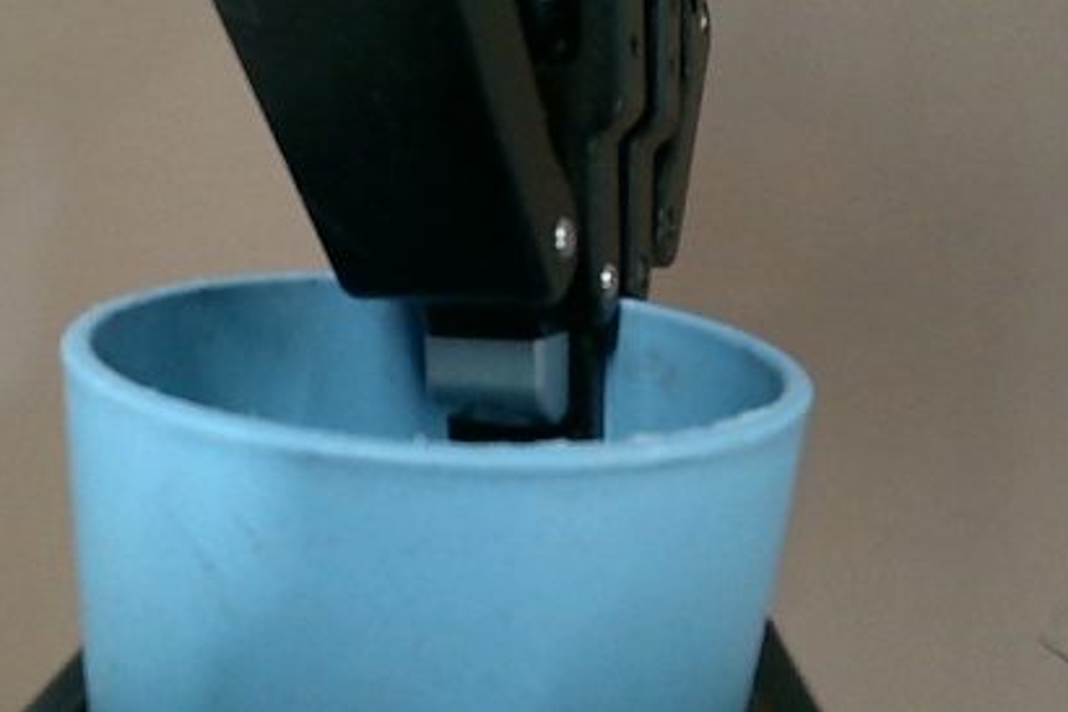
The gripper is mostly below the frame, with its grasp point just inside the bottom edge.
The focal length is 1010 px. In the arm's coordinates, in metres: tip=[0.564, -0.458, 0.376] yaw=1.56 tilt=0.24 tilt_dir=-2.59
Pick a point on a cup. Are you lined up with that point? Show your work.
Cup: pixel (404, 666)
Going straight down, the gripper lands at: (438, 680)
Gap right in the picture ≈ 0.012 m, ignoring height (the point only appears left of the landing spot because of the viewpoint)
Gap up in the picture ≈ 0.019 m
Picture right, in the arm's axes = (cos(yaw), sin(yaw)) = (cos(1.56), sin(1.56)) = (0.011, 1.000)
Picture up, in the arm's axes = (-sin(yaw), cos(yaw)) = (-1.000, 0.011)
Move = gap right · picture right + gap up · picture up = 0.012 · (0.011, 1.000) + 0.019 · (-1.000, 0.011) = (-0.019, 0.012) m
Goal = tip + move = (0.564, -0.458) + (-0.019, 0.012) = (0.545, -0.446) m
Distance to move = √((-0.019)² + 0.012²) = 0.022 m
Lined up (within 0.02 m)? 0.022 ≥ 0.02, so no
